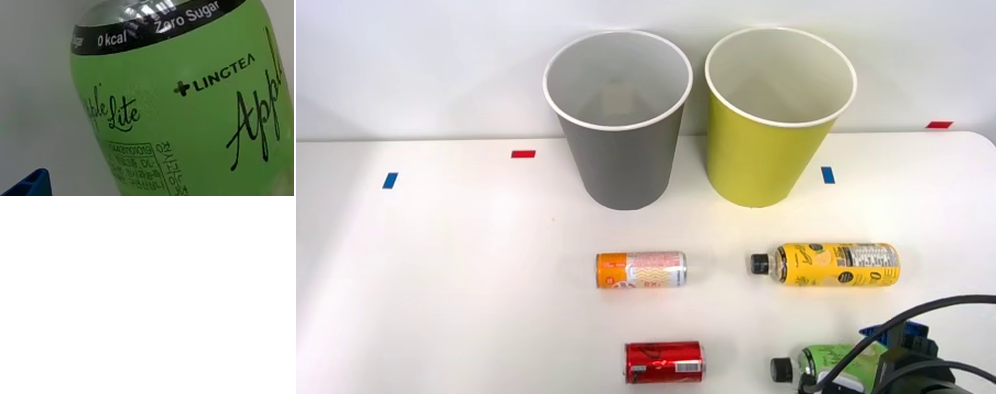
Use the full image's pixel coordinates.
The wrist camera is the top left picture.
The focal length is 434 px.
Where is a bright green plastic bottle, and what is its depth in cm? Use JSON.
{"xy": [199, 139], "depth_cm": 11.1}
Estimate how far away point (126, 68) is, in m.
0.107
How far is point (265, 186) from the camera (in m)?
0.121
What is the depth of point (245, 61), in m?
0.112
